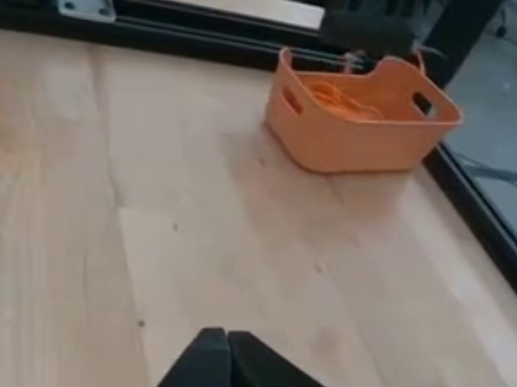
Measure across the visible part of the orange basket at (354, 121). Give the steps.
Real size ≈ 15.6 cm
Edge pixels: (267, 107), (458, 125)
Apparent size = √((458 − 267)² + (125 − 107)²) = 192 px
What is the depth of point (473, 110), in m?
2.90
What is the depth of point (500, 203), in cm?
232.8
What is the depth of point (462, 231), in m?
0.47
